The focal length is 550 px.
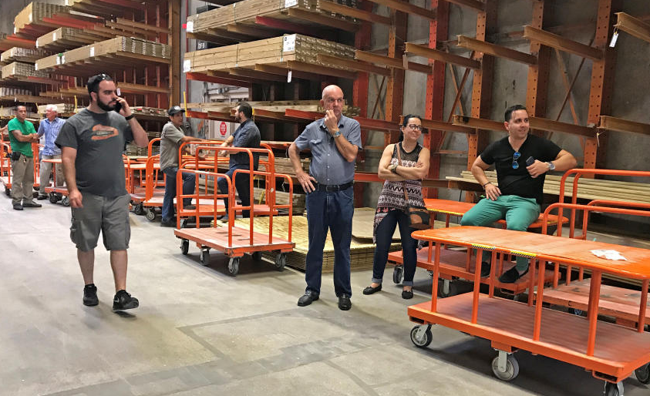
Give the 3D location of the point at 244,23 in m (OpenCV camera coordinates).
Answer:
(-1.51, -3.26, 10.41)

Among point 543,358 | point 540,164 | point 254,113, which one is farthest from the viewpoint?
point 254,113

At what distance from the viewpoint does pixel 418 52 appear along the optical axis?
749cm

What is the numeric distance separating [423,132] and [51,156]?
8366 millimetres

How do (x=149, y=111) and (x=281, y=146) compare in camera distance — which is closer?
(x=281, y=146)

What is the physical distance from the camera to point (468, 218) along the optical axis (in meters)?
5.48

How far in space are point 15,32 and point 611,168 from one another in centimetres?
2289

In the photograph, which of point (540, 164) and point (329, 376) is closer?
point (329, 376)

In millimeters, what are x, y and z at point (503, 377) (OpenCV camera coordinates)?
(1197, 1209, 3689)

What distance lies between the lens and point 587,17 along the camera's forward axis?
722 centimetres

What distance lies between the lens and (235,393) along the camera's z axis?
11.1ft

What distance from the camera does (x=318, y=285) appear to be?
5.34m

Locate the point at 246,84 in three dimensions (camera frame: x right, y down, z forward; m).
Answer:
(-1.82, -2.63, 12.87)

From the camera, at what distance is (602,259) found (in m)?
3.33

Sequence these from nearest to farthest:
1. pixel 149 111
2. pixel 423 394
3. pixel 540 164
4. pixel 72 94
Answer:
pixel 423 394, pixel 540 164, pixel 149 111, pixel 72 94

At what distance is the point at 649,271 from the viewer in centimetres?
306

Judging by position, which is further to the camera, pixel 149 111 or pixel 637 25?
pixel 149 111

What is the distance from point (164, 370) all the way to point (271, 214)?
291 centimetres

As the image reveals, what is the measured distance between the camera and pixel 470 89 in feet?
28.7

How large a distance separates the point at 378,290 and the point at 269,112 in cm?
538

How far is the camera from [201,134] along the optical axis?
14.9 meters

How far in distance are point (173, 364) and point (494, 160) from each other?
11.5 feet

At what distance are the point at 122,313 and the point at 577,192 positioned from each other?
5064 millimetres
